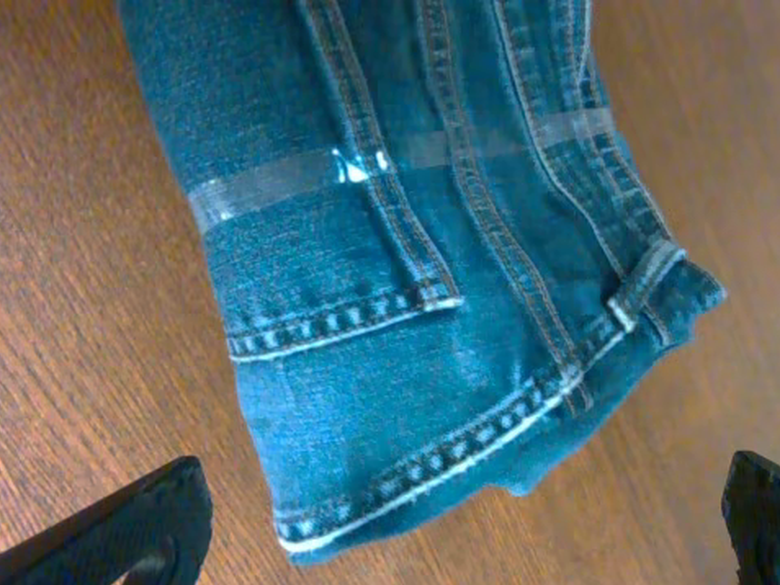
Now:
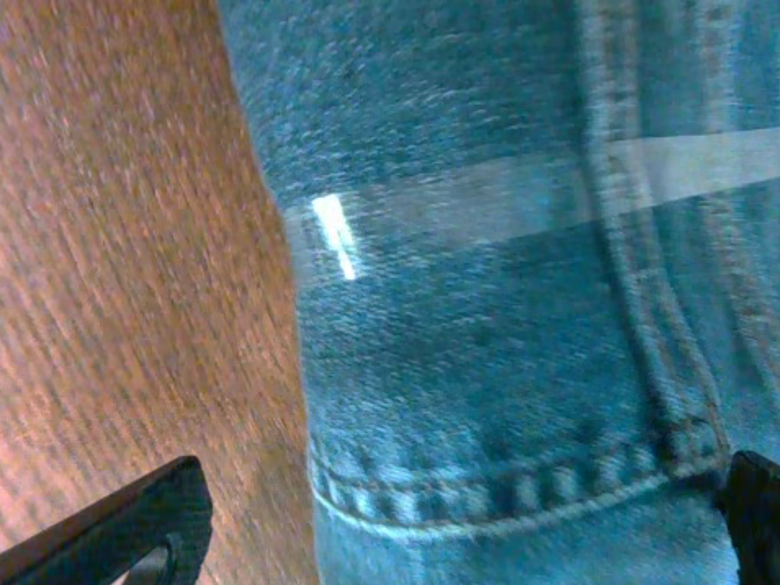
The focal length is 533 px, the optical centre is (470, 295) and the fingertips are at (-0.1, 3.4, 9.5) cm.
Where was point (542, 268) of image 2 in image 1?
[322, 205]
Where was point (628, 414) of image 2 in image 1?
[385, 277]
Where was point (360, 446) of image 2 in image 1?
[242, 311]
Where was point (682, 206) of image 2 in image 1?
[429, 173]
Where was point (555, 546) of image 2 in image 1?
[356, 353]
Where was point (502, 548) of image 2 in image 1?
[324, 355]
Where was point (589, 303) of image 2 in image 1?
[354, 221]
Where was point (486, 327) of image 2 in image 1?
[294, 236]
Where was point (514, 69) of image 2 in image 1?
[292, 111]
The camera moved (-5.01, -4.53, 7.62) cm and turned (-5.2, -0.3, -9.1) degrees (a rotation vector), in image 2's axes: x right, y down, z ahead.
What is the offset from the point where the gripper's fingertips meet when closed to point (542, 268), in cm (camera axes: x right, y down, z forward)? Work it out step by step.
In image 1: (322, 205)
Lens distortion: small
Corrected for the turn = (322, 205) rotated by (5.2, 0.3, 9.1) degrees = (342, 132)
Disparity in x = 342 - 542 = -200 px
Pixels from centre = 342 - 470 = -128 px
Depth = (focal length × move right - pixels from centre × move ahead) / disparity = (533 × (-5.01) - (-128) × 7.62) / (-200) = (-2670.33 - (-975.36)) / (-200) = -1694.97 / (-200) = 8.5 cm
Right of the camera = (x - centre x) × depth / focal length = (542 - 470) × 8.5 / 533 = 1.1 cm
Down from the camera = (y - centre y) × depth / focal length = (268 - 295) × 8.5 / 533 = -0.4 cm
From the fingertips = (right, down, depth) - fingertips = (1.1, -0.4, 8.5) - (-0.1, 3.4, 9.5) = (1.2, -3.8, -1.0) cm
Would closing now pinch that exact spot? no
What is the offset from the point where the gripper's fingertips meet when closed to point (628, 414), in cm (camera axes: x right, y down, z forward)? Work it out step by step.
In image 1: (385, 277)
Lens distortion: small
Corrected for the turn = (385, 277) rotated by (5.2, 0.3, 9.1) degrees = (395, 215)
Disparity in x = 395 - 628 = -233 px
Pixels from centre = 395 - 470 = -75 px
Depth = (focal length × move right - pixels from centre × move ahead) / disparity = (533 × (-5.01) - (-75) × 7.62) / (-233) = (-2670.33 - (-571.5)) / (-233) = -2098.83 / (-233) = 9.0 cm
Right of the camera = (x - centre x) × depth / focal length = (628 - 470) × 9.0 / 533 = 2.7 cm
Down from the camera = (y - centre y) × depth / focal length = (414 - 295) × 9.0 / 533 = 2.0 cm
From the fingertips = (right, down, depth) - fingertips = (2.7, 2.0, 9.0) - (-0.1, 3.4, 9.5) = (2.8, -1.4, -0.5) cm
Would closing now pinch that exact spot? maybe
